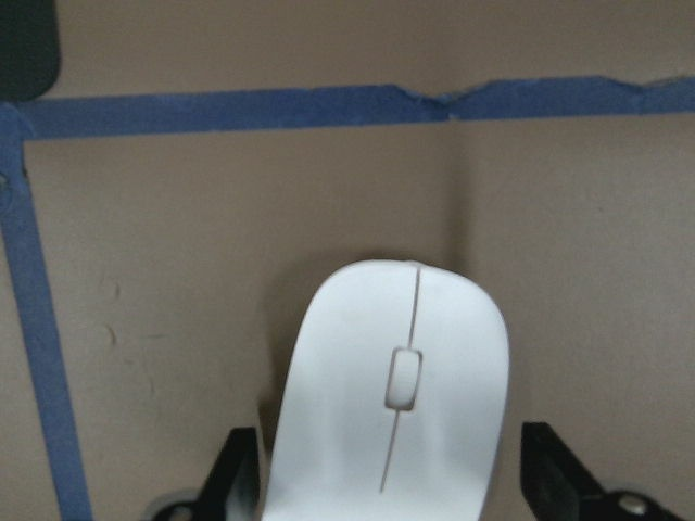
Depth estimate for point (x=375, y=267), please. Looks like 131 mm.
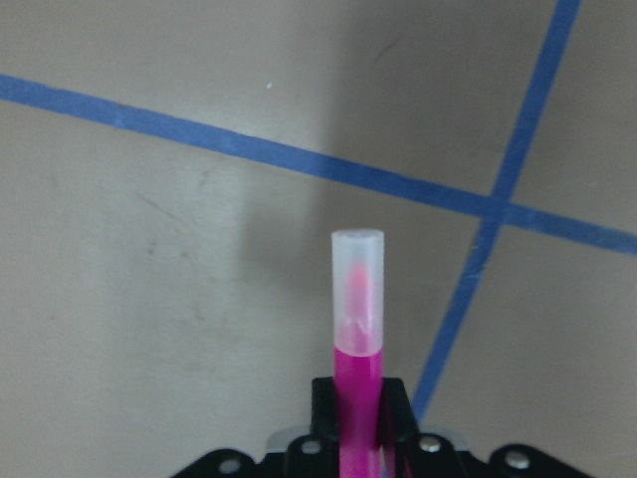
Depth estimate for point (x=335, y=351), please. Looks like 146 mm.
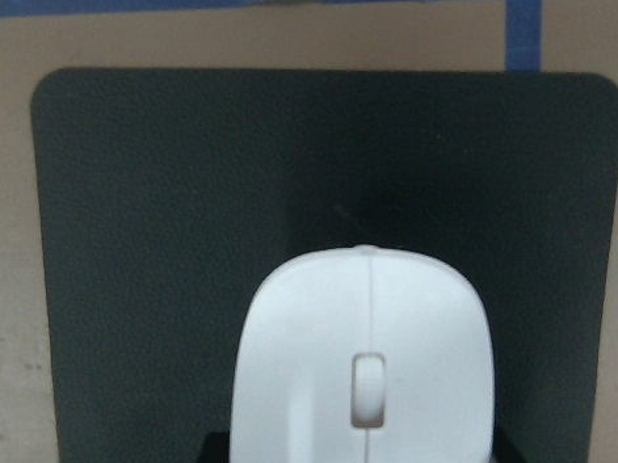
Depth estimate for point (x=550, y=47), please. Looks like 170 mm.
